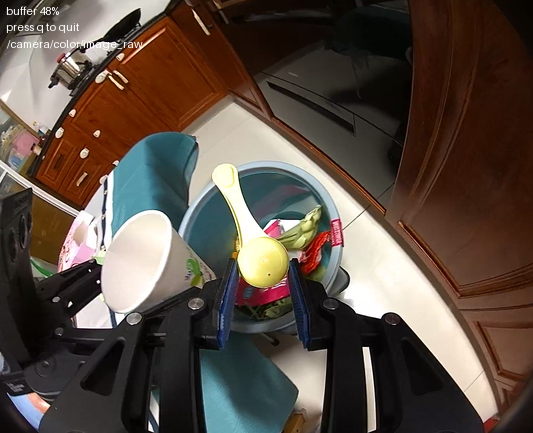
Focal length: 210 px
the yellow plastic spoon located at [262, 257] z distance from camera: 115 mm
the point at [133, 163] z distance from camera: 375 mm
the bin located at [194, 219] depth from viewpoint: 312 mm
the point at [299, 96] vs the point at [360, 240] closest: The point at [299, 96]
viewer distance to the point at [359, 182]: 540 mm
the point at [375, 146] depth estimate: 347 mm
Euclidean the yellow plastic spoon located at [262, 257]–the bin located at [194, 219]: 226 mm
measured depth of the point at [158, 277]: 97 mm
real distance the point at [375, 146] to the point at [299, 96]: 244 mm
